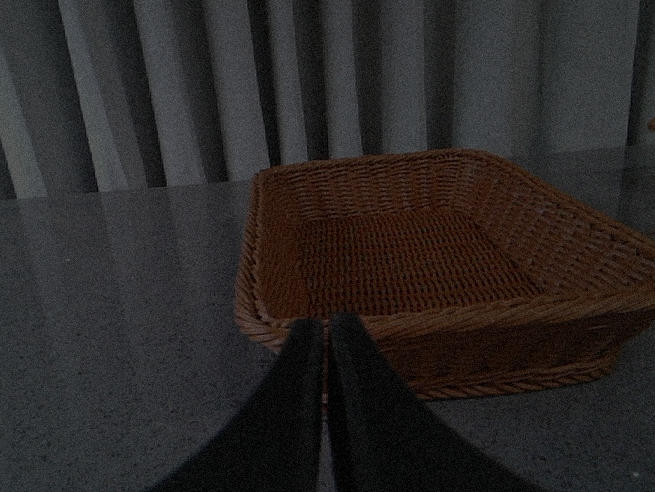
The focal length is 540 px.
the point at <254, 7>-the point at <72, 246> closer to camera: point at <72, 246>
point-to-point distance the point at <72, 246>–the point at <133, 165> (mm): 213
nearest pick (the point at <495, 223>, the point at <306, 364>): point at <306, 364>
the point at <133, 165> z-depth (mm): 755
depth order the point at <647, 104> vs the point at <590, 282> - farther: point at <647, 104>
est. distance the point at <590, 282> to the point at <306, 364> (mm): 313
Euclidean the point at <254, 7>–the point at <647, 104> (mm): 574
